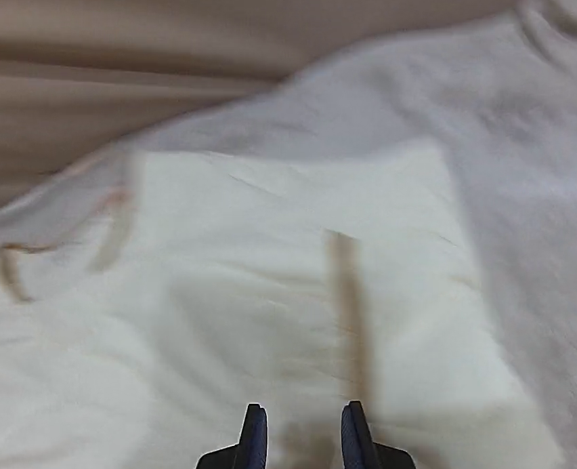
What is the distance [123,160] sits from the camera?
40.6 centimetres

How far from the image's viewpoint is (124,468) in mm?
141

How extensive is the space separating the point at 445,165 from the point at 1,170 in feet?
1.569

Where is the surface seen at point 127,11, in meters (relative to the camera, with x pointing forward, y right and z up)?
(0.331, -0.148, 0.214)

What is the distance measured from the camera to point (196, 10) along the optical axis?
1.144 ft

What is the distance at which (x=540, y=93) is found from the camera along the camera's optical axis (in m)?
0.269

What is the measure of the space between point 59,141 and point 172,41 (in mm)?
170

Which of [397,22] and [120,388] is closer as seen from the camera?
[120,388]

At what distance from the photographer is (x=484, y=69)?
310mm

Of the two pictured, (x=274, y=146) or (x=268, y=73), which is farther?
(x=268, y=73)

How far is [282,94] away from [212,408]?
1.013ft

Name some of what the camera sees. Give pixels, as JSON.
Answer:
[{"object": "jacket", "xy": [231, 348]}, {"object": "tan trim strip", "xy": [350, 307]}]

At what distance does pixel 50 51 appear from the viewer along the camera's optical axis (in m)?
0.335

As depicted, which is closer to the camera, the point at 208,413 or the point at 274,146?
the point at 208,413

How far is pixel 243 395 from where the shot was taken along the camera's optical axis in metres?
0.151

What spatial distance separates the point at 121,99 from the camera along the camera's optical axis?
400 mm

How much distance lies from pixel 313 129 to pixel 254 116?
0.068 meters

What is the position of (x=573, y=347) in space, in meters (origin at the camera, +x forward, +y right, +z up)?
(0.151, 0.128, -0.045)
